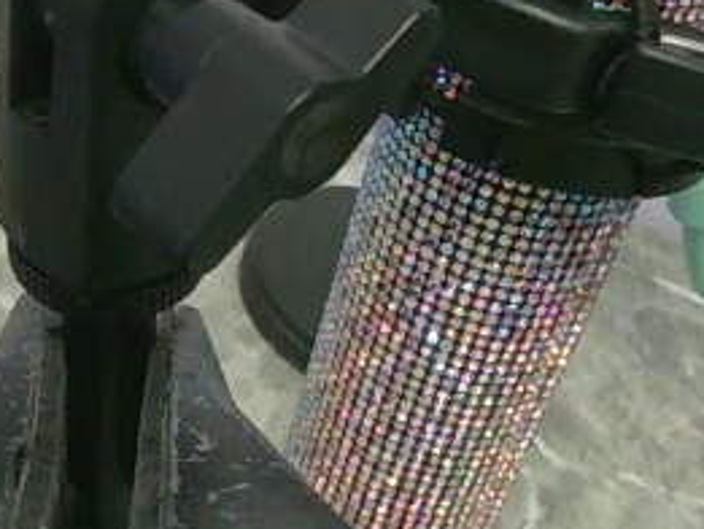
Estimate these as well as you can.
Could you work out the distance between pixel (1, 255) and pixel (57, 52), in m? 0.36 m.
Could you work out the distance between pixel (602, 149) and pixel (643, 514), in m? 0.31 m.
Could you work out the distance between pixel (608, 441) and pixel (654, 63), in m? 0.35 m.
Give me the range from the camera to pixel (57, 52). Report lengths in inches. 4 in.
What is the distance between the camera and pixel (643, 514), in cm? 44 cm.
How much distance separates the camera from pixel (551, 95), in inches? 5 in.
